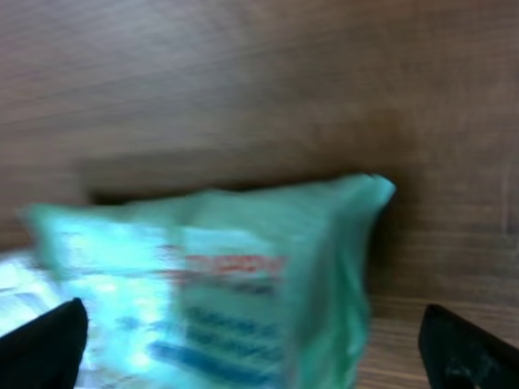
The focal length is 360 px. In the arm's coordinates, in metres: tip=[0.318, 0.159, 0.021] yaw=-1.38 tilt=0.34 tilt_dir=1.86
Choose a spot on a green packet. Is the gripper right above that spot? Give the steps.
Green packet: pixel (213, 274)
Where the gripper would land: (257, 307)
Error right in the picture ≈ -0.014 m
Error up in the picture ≈ 0.006 m
Picture right, in the arm's axes = (cos(yaw), sin(yaw)) = (cos(-1.38), sin(-1.38)) = (0.190, -0.982)
Picture up, in the arm's axes = (-sin(yaw), cos(yaw)) = (0.982, 0.190)
Move = error right × picture right + error up × picture up = -0.014 × (0.190, -0.982) + 0.006 × (0.982, 0.190) = (0.003, 0.015) m
Goal = tip + move = (0.318, 0.159) + (0.003, 0.015) = (0.321, 0.174) m
Length of the move = √(0.003² + 0.015²) = 0.015 m
Lined up (within 0.02 m)? 0.015 < 0.02, so yes
